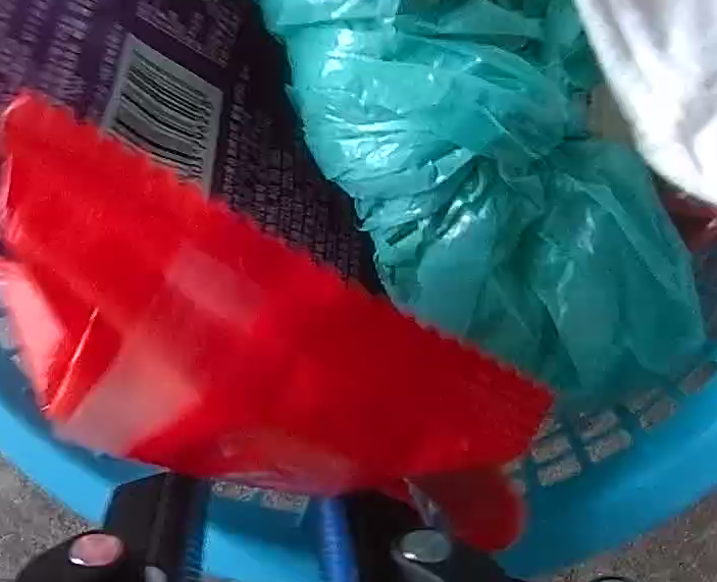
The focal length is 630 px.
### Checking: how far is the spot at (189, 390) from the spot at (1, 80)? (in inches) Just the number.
2.5

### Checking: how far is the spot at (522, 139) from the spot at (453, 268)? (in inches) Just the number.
1.0

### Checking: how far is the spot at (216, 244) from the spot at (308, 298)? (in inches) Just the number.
0.4

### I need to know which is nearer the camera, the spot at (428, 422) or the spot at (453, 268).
spot at (428, 422)

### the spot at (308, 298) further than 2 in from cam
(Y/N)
Y

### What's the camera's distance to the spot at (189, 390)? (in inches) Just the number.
2.6

